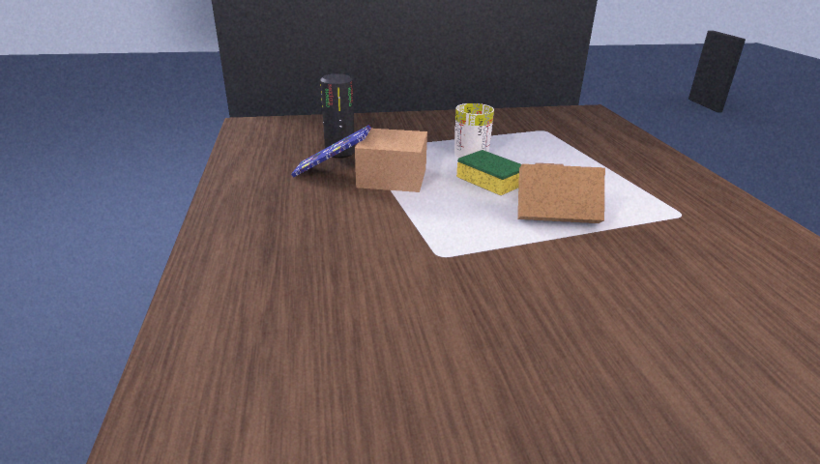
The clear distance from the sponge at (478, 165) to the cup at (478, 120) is 3 centimetres.
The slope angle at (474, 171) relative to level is 88°.
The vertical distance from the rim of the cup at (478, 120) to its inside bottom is 8 centimetres.
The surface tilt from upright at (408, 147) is 88°.
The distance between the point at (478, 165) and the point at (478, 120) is 11 centimetres.
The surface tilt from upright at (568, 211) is 38°.
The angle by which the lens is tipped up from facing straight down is 60°.
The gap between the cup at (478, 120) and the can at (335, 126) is 18 centimetres.
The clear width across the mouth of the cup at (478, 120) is 6 centimetres.
